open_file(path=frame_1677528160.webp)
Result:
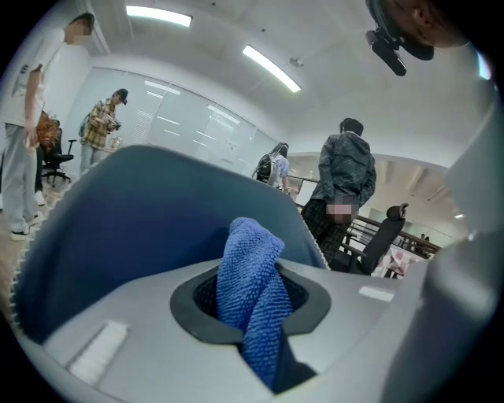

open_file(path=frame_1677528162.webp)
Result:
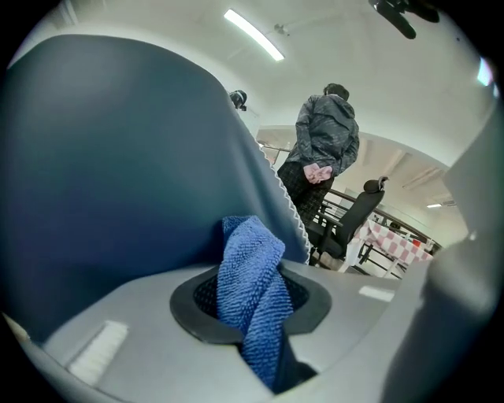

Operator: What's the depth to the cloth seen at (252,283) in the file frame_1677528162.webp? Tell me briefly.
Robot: Its depth is about 0.07 m.
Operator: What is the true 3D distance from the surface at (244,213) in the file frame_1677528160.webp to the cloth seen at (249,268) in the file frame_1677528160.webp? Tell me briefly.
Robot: About 0.07 m apart.
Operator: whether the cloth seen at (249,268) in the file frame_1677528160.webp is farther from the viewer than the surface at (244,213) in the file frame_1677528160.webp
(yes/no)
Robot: No
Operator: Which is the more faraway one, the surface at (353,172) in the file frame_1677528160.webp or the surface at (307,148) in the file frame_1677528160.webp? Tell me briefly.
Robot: I'd go with the surface at (307,148) in the file frame_1677528160.webp.
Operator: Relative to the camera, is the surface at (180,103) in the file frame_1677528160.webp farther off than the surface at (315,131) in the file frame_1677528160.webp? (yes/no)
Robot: No
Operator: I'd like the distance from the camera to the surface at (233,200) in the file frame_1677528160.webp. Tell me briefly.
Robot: Looks like 0.14 m.
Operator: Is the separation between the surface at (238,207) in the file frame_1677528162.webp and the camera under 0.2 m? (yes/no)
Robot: Yes
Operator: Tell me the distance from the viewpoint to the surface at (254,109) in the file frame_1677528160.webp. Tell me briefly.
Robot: The surface at (254,109) in the file frame_1677528160.webp sits about 2.56 m away.
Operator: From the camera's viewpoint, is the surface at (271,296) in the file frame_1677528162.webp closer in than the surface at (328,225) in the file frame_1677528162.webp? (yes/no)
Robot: Yes
